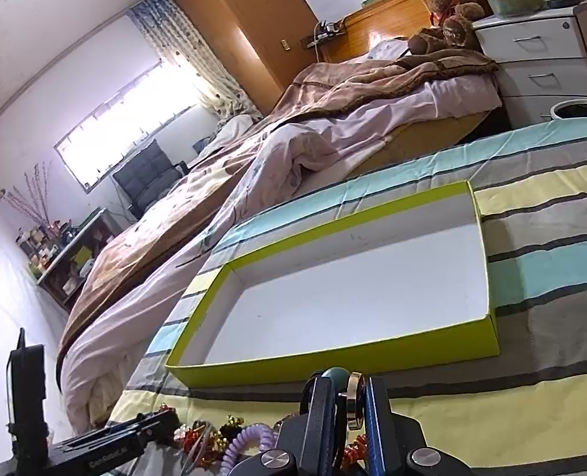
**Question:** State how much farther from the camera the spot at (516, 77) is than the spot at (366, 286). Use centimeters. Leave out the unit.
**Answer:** 70.7

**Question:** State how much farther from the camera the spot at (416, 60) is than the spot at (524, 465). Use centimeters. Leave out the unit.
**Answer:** 109.8

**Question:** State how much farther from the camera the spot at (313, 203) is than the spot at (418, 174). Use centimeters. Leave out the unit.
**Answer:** 9.6

